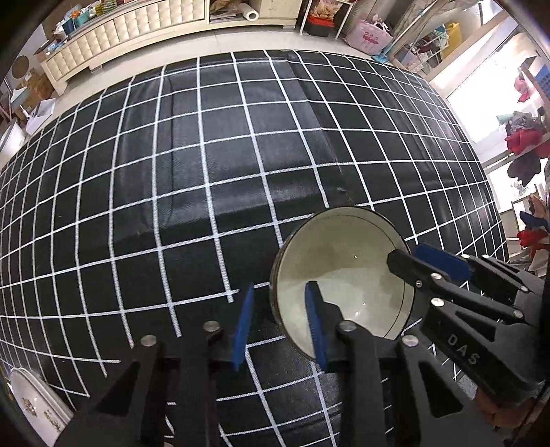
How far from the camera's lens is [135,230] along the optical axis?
0.155 meters

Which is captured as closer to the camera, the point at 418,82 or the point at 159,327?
the point at 159,327

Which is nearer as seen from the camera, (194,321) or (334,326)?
(334,326)

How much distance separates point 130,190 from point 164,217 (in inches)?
1.96

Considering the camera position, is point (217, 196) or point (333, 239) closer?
point (333, 239)

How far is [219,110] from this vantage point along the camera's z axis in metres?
0.197

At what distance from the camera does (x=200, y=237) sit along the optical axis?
0.542 feet

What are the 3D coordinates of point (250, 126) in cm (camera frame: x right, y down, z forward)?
(-2.9, -10.8, 19.8)

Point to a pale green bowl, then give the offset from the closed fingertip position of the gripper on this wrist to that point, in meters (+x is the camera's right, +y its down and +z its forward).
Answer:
[343, 275], offset (0.051, 0.000, 0.027)

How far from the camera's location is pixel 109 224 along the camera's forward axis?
0.151 meters

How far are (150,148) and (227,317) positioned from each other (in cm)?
18.6

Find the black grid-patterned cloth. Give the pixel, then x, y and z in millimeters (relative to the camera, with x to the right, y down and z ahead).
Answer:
(206, 154), at (-69, -72, 182)

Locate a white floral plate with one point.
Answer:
(34,409)

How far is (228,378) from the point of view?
142 mm

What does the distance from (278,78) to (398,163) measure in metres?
0.189

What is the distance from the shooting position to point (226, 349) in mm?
70

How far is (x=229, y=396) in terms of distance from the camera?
137mm

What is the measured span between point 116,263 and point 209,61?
0.926ft

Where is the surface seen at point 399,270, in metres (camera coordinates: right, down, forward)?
(0.085, 0.027, 0.129)

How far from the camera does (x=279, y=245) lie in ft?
0.575
